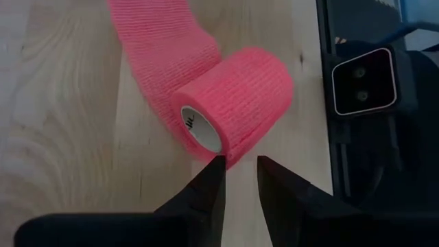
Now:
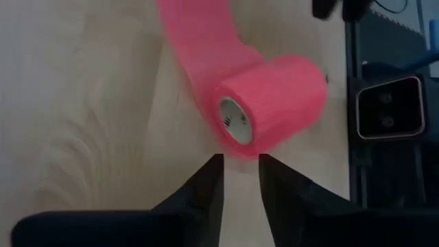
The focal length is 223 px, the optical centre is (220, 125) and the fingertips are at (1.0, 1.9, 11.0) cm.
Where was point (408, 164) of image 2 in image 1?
[384, 135]
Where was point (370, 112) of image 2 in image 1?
[345, 88]
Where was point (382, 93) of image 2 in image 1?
[355, 68]
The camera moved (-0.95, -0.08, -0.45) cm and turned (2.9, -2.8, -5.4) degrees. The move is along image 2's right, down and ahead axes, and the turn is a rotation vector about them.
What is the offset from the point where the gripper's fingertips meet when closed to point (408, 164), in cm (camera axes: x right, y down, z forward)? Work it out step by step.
Match in image 1: (384, 135)
Lens distortion: small
With the camera's turn undone = (384, 135) rotated by (-2.9, 2.8, 5.4) degrees = (400, 164)
Parallax in x = 400 - 408 = -8 px, too small to triangulate
Depth: about 15.3 cm
Right of the camera: about 13.1 cm
Down from the camera: about 2.7 cm
Offset = (right, down, depth) - fingertips = (13.1, 2.7, 15.3) - (1.0, 1.9, 11.0) = (12.1, 0.8, 4.3) cm
Would the fingertips close on that exact spot? no
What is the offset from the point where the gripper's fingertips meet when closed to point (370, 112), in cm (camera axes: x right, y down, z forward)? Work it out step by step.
Match in image 1: (345, 88)
Lens distortion: small
With the camera's turn undone = (345, 88) rotated by (-2.9, 2.8, 5.4) degrees = (361, 111)
Parallax in x = 361 - 370 = -9 px, too small to triangulate
Depth: about 17.2 cm
Right of the camera = (x - centre x) * depth / focal length = (370 - 220) * 17.2 / 223 = 11.6 cm
Down from the camera = (y - centre y) * depth / focal length = (112 - 125) * 17.2 / 223 = -1.0 cm
Offset = (right, down, depth) - fingertips = (11.6, -1.0, 17.2) - (1.0, 1.9, 11.0) = (10.6, -2.9, 6.2) cm
Would the fingertips close on that exact spot? no
